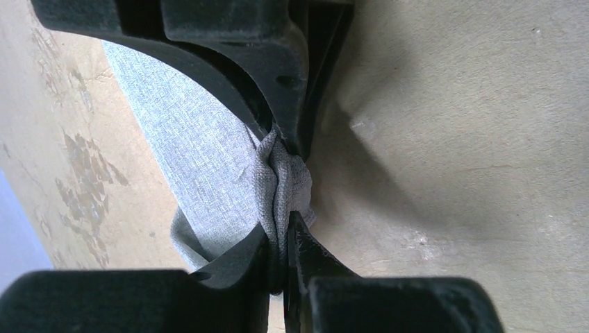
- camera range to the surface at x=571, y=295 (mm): 120
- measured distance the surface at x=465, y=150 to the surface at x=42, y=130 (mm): 438
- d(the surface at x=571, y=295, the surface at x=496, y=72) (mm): 95
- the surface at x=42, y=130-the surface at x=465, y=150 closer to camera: surface at x=465, y=150
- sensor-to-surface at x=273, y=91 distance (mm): 94
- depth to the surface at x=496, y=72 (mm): 113
